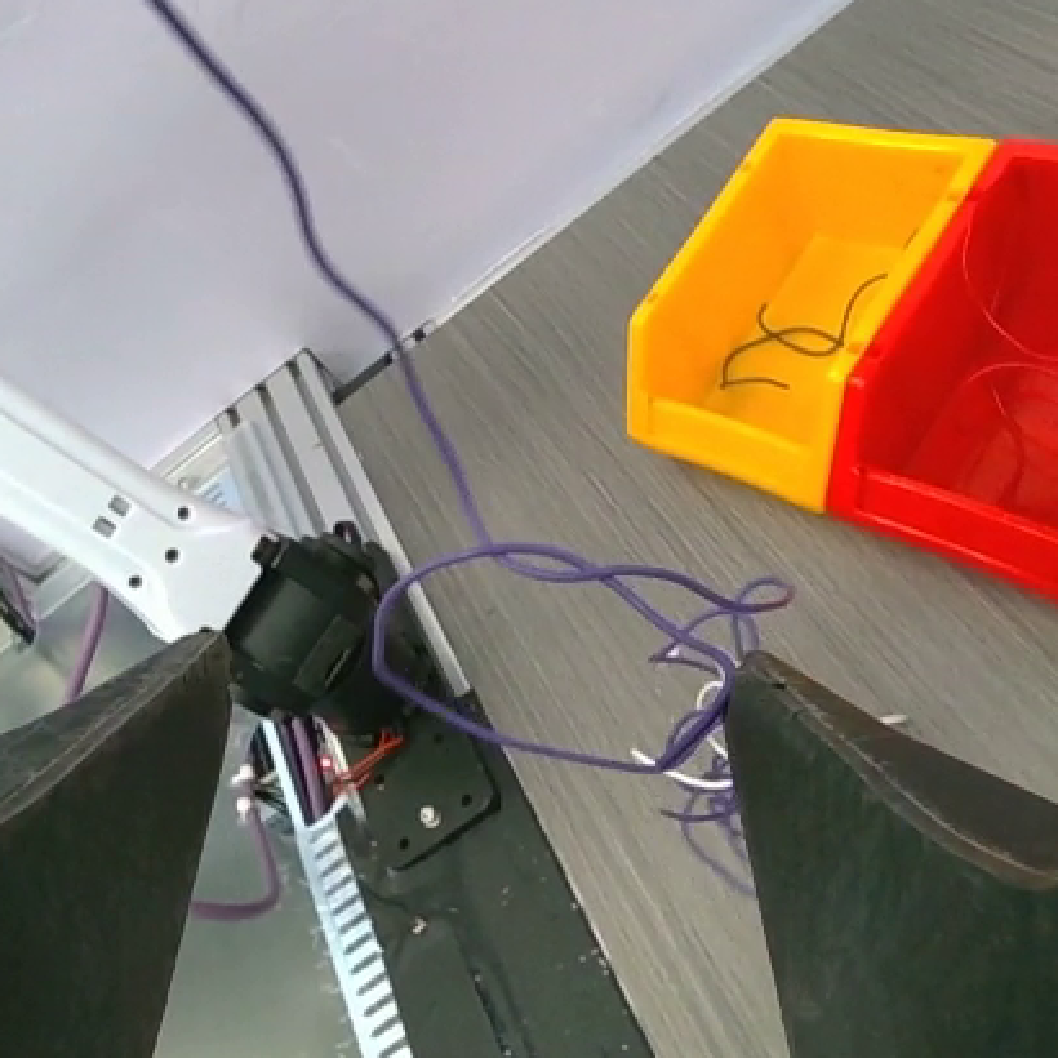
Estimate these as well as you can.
Operator: how long is the thing, the yellow bin
Robot: 181 millimetres
